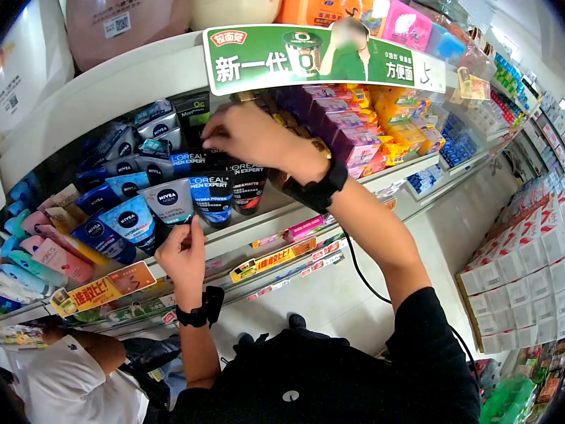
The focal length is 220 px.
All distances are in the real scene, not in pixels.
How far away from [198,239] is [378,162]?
40.7cm

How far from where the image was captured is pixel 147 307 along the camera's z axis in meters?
0.545

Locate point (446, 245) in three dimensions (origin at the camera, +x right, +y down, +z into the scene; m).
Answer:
(1.595, 0.327, 1.648)

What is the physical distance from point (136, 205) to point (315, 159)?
0.239m

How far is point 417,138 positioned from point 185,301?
2.212 ft

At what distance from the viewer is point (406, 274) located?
237 mm

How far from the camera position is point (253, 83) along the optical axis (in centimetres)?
12.1

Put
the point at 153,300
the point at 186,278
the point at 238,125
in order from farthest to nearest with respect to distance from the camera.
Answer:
the point at 153,300 → the point at 186,278 → the point at 238,125

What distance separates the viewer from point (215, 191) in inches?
11.95

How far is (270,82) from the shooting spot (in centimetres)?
12.5

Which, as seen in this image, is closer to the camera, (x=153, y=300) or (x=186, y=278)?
(x=186, y=278)

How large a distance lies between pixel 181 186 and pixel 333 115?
11.34 inches

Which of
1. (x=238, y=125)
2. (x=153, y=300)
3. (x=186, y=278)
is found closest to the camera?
(x=238, y=125)

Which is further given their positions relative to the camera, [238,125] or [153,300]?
[153,300]

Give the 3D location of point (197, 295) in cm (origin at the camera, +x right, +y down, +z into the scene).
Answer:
(-13.5, 13.2, 30.8)

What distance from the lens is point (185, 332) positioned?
307 millimetres

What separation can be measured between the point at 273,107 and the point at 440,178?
5.772 ft

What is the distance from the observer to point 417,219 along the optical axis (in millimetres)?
1904

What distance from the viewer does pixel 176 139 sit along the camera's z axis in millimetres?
319

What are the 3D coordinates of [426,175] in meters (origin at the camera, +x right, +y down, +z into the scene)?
(1.147, -0.296, 1.437)

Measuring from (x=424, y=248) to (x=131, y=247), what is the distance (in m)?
1.923

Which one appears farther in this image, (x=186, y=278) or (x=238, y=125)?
(x=186, y=278)

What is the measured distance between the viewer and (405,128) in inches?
20.18
